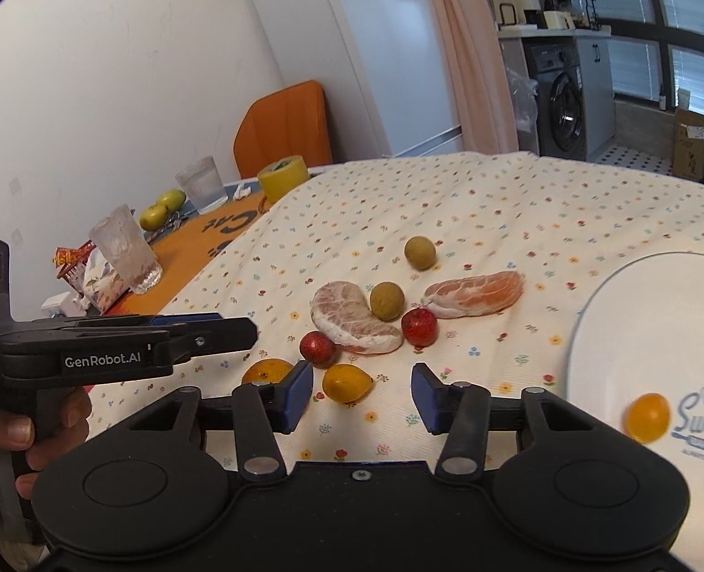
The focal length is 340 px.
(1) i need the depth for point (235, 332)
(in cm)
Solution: about 17.7 cm
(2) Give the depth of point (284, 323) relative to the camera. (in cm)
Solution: about 27.4 cm
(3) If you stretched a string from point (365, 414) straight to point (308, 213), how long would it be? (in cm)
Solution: about 30.2 cm
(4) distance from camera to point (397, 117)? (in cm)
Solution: about 89.8 cm
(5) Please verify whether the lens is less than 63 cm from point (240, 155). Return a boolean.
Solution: false
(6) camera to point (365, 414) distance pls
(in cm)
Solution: about 18.9 cm
